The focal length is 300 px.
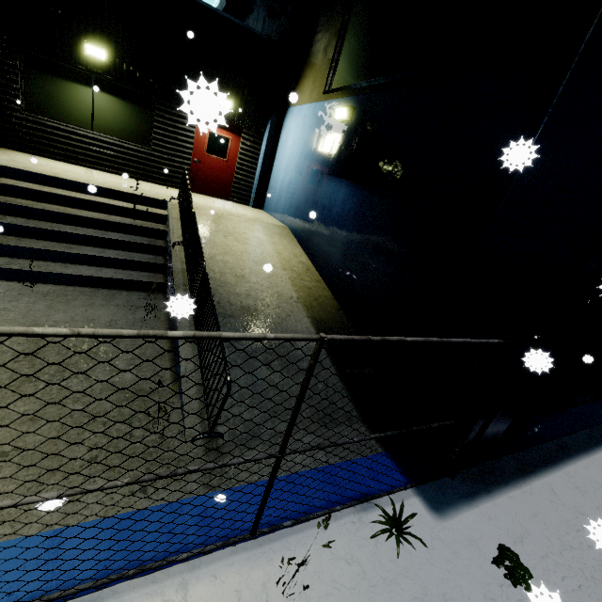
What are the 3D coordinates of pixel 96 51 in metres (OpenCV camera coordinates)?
(-5.36, -6.54, 7.88)

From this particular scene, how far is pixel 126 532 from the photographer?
244cm

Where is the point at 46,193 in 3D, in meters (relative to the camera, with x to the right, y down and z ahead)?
(-5.43, -2.30, 6.42)

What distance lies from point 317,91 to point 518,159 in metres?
8.64

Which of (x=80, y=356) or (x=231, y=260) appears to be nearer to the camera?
(x=80, y=356)

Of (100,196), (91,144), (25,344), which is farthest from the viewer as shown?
(91,144)

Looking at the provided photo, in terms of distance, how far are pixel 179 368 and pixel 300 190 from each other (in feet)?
21.8

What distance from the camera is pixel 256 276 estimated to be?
6.55 metres

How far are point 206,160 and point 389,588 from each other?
11.3 metres

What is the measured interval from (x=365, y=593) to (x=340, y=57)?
33.6 feet

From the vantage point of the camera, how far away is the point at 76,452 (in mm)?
2900

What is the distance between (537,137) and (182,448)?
5.05m

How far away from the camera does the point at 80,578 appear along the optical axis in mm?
2129

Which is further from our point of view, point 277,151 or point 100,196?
point 277,151

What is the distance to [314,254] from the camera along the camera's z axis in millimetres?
7996

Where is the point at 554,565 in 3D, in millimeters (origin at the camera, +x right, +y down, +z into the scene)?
(2711, 2831, 3219)

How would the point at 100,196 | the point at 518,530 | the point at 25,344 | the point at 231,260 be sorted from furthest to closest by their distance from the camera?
1. the point at 100,196
2. the point at 231,260
3. the point at 25,344
4. the point at 518,530

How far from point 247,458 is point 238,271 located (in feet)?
15.5

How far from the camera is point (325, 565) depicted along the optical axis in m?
2.64

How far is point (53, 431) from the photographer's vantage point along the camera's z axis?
3.03 m

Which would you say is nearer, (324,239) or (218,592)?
(218,592)

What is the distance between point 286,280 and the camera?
22.5 ft

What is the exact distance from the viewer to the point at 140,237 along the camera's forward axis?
701 centimetres
